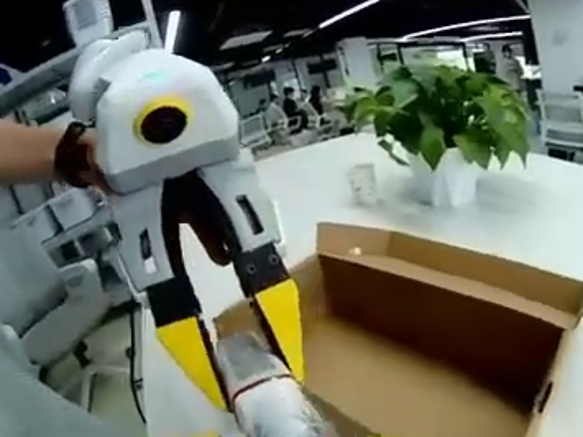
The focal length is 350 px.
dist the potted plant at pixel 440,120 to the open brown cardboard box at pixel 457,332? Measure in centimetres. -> Around 41.4 cm, point to point.
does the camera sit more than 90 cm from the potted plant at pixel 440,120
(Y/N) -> N
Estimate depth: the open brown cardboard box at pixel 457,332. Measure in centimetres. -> Its depth is about 29.2 cm.
